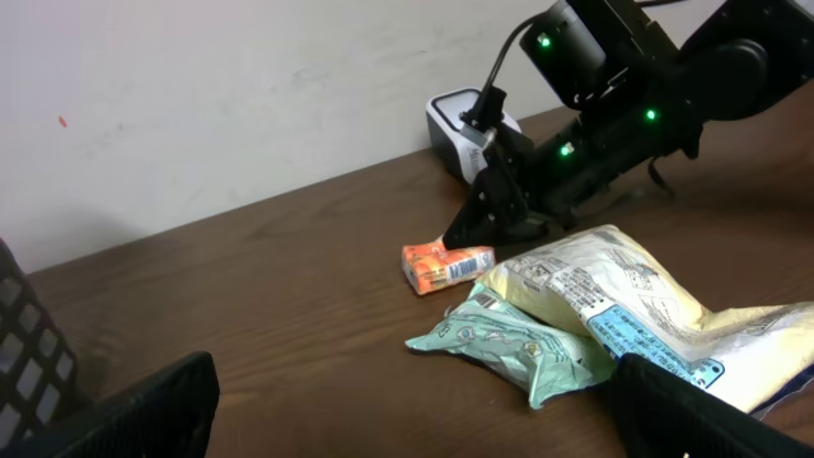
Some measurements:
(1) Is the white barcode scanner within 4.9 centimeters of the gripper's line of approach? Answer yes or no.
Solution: no
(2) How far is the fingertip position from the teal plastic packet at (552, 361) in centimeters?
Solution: 17.6
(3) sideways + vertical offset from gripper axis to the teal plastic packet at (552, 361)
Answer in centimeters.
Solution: 8.5 right; 10.5 down
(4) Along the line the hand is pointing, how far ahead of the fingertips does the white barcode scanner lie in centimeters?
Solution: 39.6
